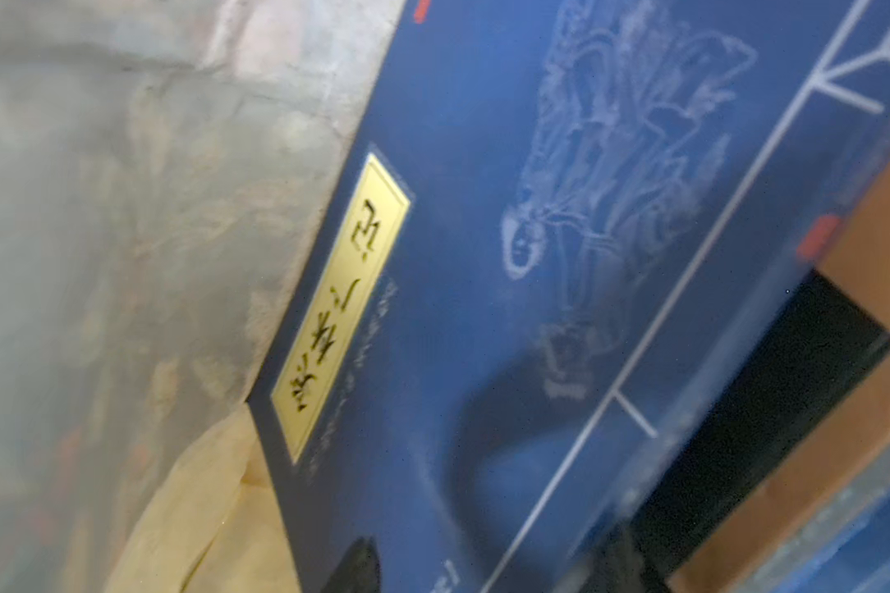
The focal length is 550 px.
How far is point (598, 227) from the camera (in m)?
0.100
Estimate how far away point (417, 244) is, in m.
0.141
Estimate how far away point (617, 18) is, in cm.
10.3
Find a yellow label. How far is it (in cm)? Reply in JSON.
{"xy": [379, 202], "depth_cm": 15.6}
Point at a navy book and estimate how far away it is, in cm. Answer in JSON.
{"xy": [670, 59], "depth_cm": 9.3}
